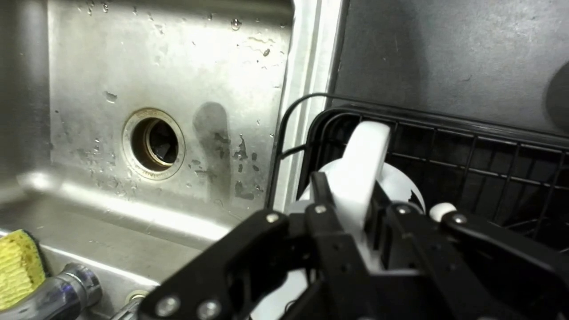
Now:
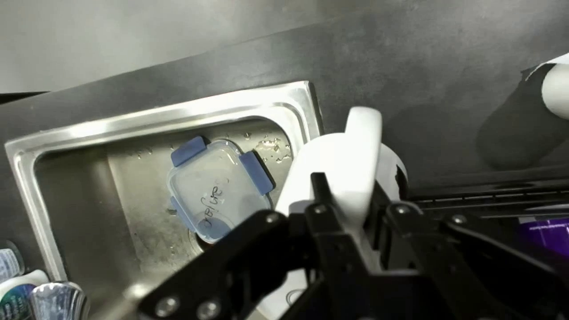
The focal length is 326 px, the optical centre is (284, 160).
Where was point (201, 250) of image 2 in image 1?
[132, 156]
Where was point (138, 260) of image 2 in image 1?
[51, 145]
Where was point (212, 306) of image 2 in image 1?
on the gripper
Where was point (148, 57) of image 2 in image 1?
out of view
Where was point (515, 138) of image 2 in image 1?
out of view
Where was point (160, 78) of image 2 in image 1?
out of view
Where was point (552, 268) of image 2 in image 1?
on the gripper
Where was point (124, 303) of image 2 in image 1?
[16, 189]
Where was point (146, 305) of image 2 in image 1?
on the gripper
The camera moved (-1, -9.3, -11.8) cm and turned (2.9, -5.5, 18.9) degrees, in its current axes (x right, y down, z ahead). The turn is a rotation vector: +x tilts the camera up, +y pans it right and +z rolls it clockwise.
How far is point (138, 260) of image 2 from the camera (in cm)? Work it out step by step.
In image 1: (51, 145)
Lens distortion: small
Corrected for the turn = (51, 145) rotated by (-2.9, 5.5, -18.9) degrees = (104, 229)
Parallax in x = 104 - 138 = -34 px
Pixels from centre = 104 - 284 = -180 px
Depth = (focal length × move right - pixels from centre × move ahead) / parallax = (326 × (-1) - (-180) × (-11.8)) / (-34) = (-326 - 2124) / (-34) = -2450 / (-34) = 72.1 cm
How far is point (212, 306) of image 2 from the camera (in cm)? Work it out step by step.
In image 1: it moves with the camera, so can't triangulate
Depth ≈ 8.3 cm
